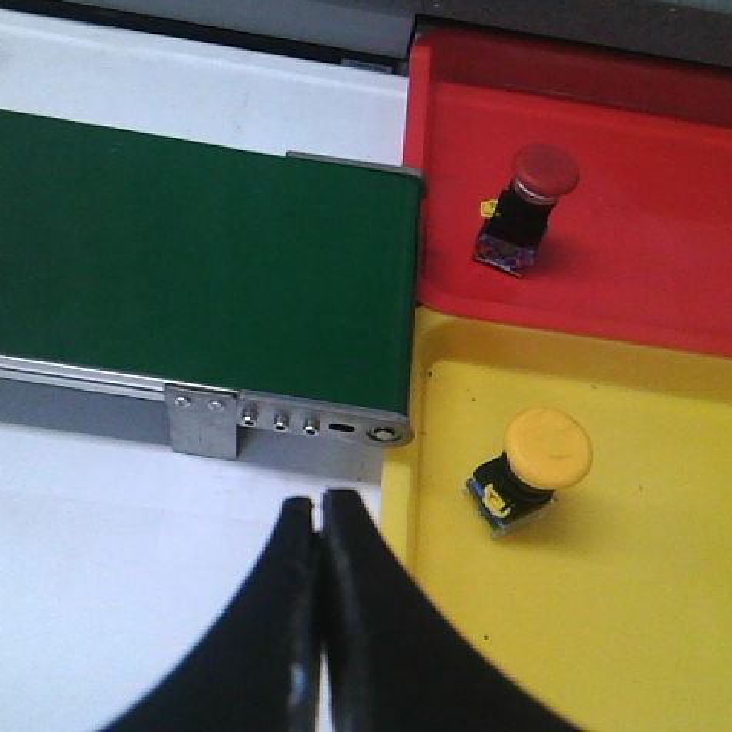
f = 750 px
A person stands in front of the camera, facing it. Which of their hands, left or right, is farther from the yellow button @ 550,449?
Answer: right
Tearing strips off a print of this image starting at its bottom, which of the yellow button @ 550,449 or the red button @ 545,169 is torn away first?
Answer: the yellow button
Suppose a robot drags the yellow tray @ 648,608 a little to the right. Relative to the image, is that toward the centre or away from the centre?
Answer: away from the centre
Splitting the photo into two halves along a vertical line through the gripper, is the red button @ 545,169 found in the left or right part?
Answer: right
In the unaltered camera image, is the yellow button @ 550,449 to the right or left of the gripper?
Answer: right
